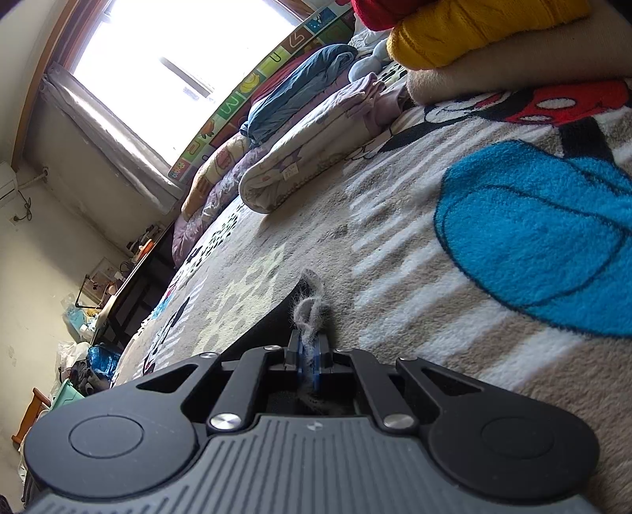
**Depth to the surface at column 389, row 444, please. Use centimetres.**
4.9 cm

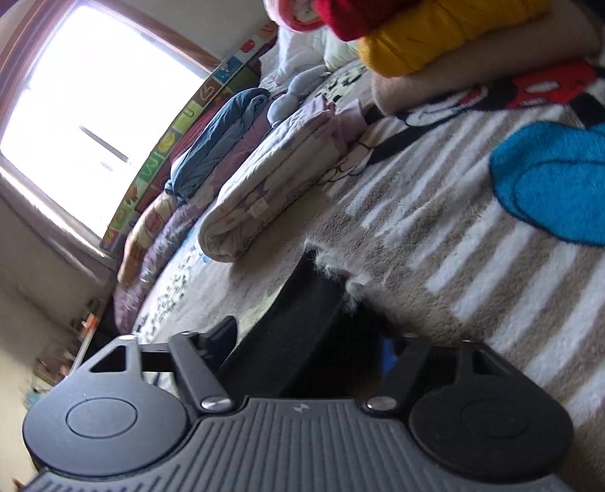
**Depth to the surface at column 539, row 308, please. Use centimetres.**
7.5 cm

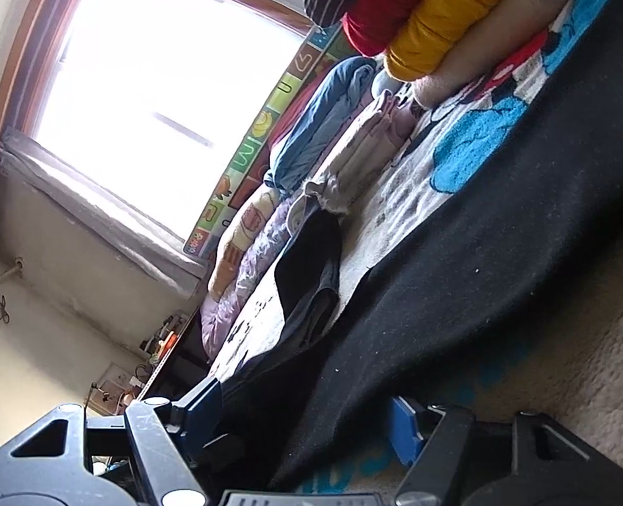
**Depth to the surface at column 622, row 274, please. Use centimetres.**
8.1 cm

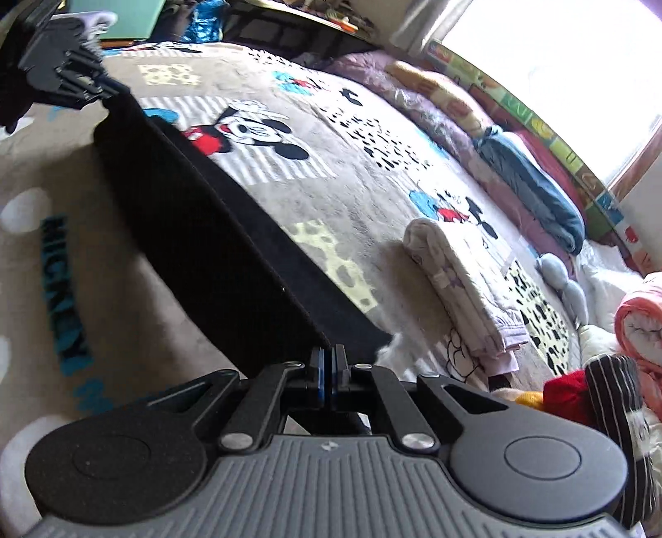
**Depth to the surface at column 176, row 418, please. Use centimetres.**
6.0 cm

